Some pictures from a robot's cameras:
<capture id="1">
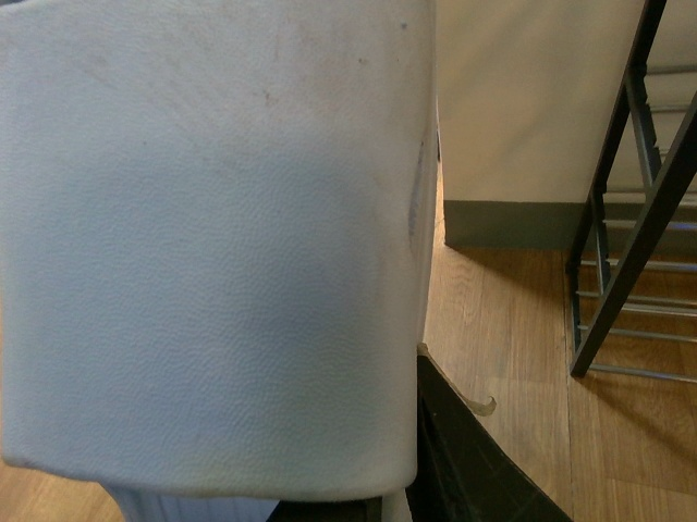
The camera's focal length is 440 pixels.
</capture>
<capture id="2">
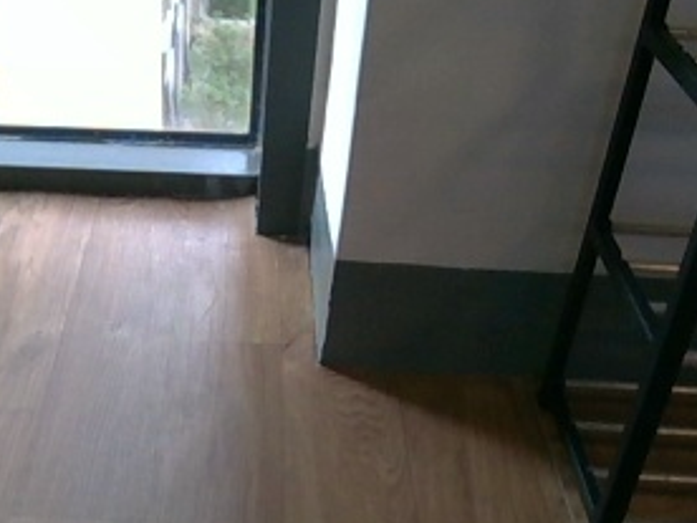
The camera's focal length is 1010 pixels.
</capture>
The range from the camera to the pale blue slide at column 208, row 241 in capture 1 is 5.9 cm.
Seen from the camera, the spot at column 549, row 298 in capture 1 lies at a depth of 66.6 cm.
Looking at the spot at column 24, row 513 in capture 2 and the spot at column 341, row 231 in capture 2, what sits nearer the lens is the spot at column 24, row 513 in capture 2.
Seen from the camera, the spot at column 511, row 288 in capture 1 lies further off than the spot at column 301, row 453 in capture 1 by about 63.1 cm.
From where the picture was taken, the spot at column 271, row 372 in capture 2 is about 94.3 cm away.
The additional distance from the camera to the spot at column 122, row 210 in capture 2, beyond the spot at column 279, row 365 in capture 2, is 25.1 cm.
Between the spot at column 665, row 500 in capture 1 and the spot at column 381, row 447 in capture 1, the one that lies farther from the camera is the spot at column 665, row 500 in capture 1.
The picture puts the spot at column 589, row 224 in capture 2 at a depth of 84.9 cm.
